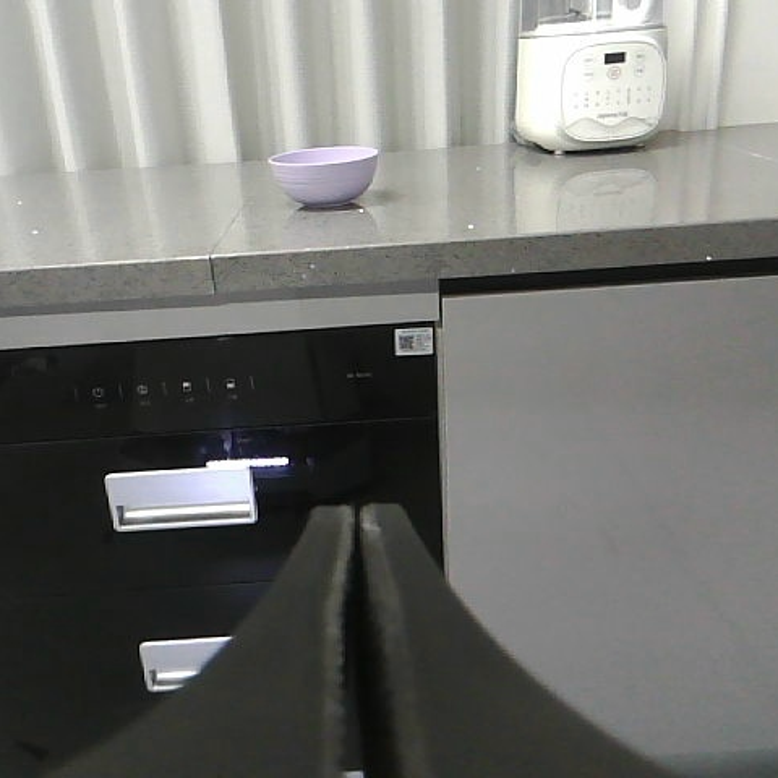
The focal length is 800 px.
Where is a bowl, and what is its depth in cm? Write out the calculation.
Pixel: (324, 177)
Edges: (274, 176), (373, 176)
Apparent size = 373 − 274 = 99 px
Physical size ≈ 11.6 cm
Depth = focal length × physical size ÷ apparent size = 800 × 11.6 ÷ 99 = 93.7 cm
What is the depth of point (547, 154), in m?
1.20
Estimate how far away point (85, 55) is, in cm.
134.3
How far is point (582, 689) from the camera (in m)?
1.02
